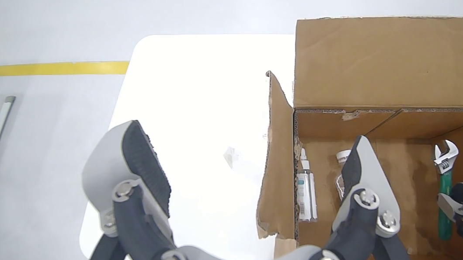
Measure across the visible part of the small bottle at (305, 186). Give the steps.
Physical size ≈ 14.2 cm
Endpoints: (302, 147), (308, 221)
Apparent size = sqrt((308 - 302)^2 + (221 - 147)^2) = 74 px
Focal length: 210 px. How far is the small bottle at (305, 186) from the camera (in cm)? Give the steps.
Distance from the camera = focal length * physical size / apparent size = 210 * 14.2 / 74 = 40.3 cm
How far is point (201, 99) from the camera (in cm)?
52.3
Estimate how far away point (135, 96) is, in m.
0.547
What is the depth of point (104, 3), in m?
1.540
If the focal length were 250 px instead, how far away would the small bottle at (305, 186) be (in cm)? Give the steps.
Distance from the camera = focal length * physical size / apparent size = 250 * 14.2 / 74 = 48.0 cm
